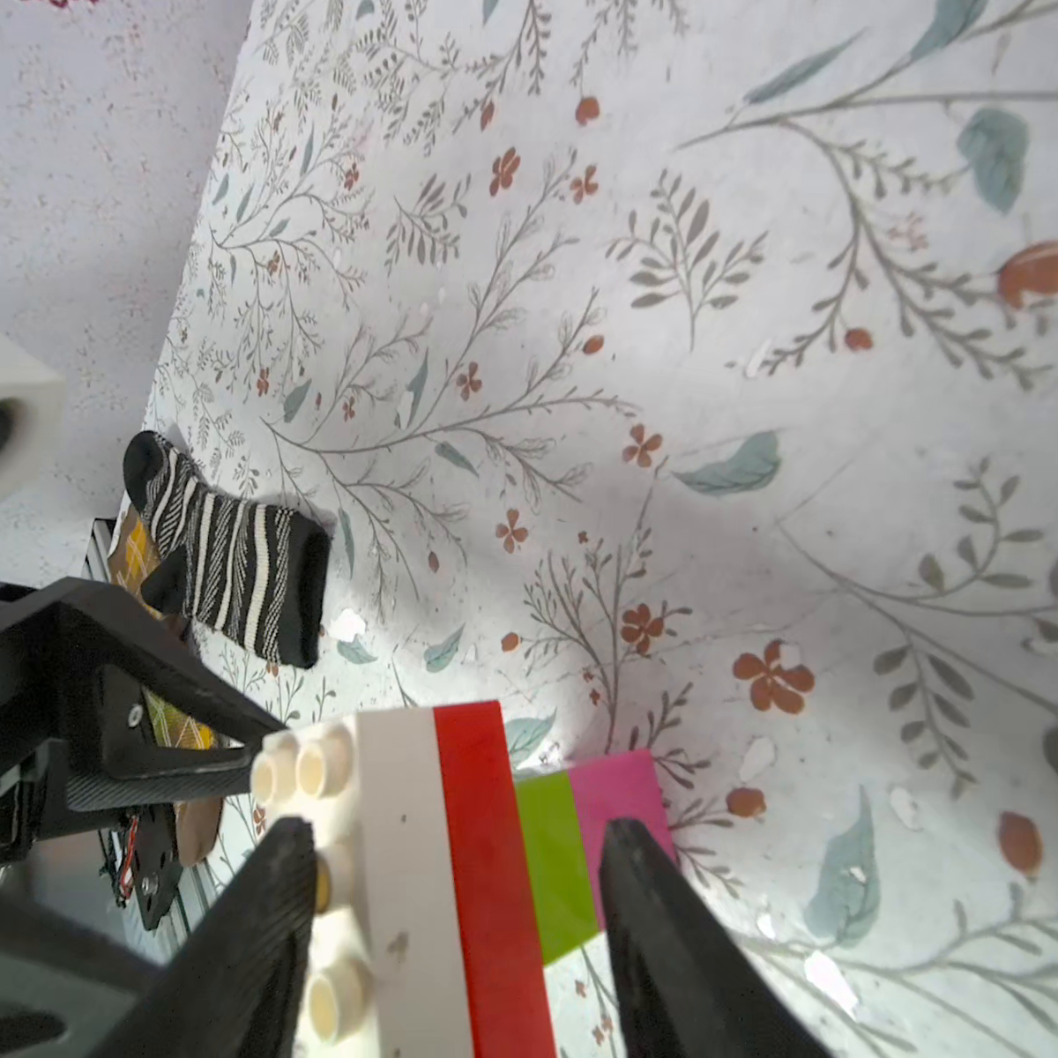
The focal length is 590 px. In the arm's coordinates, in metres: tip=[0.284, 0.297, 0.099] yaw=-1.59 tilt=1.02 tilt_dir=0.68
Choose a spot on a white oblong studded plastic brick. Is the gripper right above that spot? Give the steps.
White oblong studded plastic brick: at (336, 994)
Going straight down, the gripper lands at: (703, 789)
Offset right in the image ≈ -0.011 m
Offset up in the image ≈ -0.017 m
Image right, in the arm's axes = (cos(yaw), sin(yaw)) = (cos(-1.59), sin(-1.59)) = (-0.019, -1.000)
Image up, in the arm's axes = (-sin(yaw), cos(yaw)) = (1.000, -0.019)
Move = offset right * image right + offset up * image up = -0.011 * (-0.019, -1.000) + (-0.017) * (1.000, -0.019) = (-0.017, 0.011) m
Goal = tip + move = (0.284, 0.297) + (-0.017, 0.011) = (0.267, 0.308) m
Distance to move = sqrt((-0.017)^2 + 0.011^2) = 0.02025 m
Lined up (within 0.02 m)? 0.02025 >= 0.02, so no
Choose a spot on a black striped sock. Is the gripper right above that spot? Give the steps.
Black striped sock: at (242, 556)
Going straight down, the gripper lands at: (703, 789)
Offset right in the image ≈ -0.258 m
Offset up in the image ≈ 0.088 m
Image right, in the arm's axes = (cos(yaw), sin(yaw)) = (cos(-1.59), sin(-1.59)) = (-0.019, -1.000)
Image up, in the arm's axes = (-sin(yaw), cos(yaw)) = (1.000, -0.019)
Move = offset right * image right + offset up * image up = -0.258 * (-0.019, -1.000) + 0.088 * (1.000, -0.019) = (0.093, 0.256) m
Goal = tip + move = (0.284, 0.297) + (0.093, 0.256) = (0.377, 0.553) m
Distance to move = sqrt(0.093^2 + 0.256^2) = 0.272 m
Lined up (within 0.02 m)? 0.272 >= 0.02, so no
